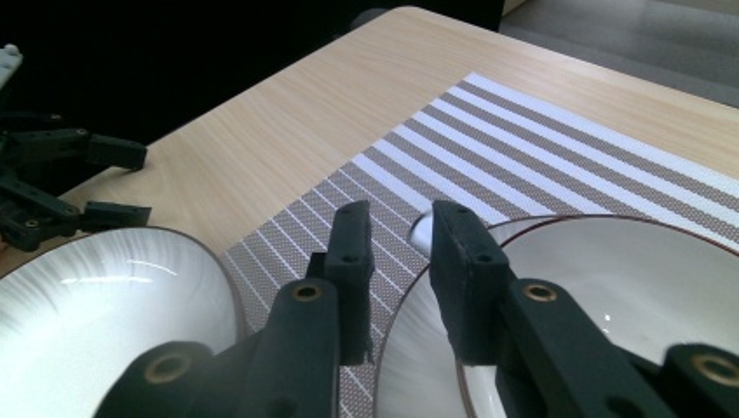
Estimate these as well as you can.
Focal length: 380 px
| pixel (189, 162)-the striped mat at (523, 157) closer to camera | the striped mat at (523, 157) |
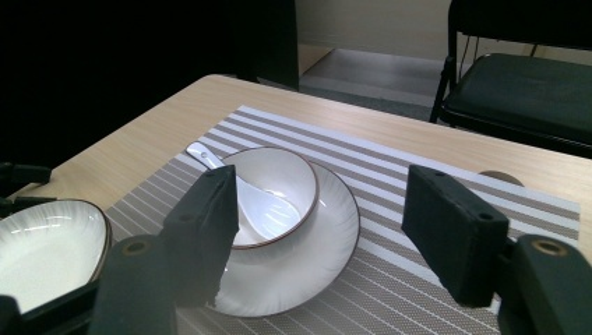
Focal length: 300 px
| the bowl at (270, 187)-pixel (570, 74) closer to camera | the bowl at (270, 187) |
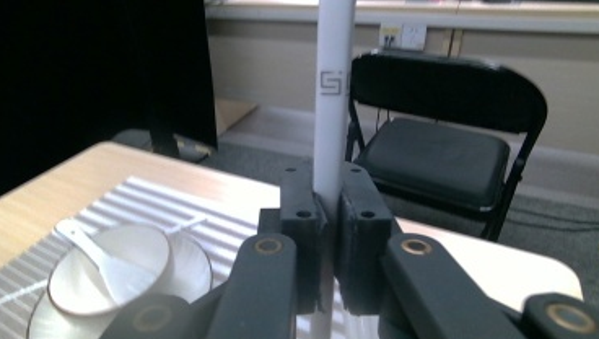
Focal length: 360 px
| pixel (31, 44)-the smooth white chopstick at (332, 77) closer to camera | the smooth white chopstick at (332, 77) |
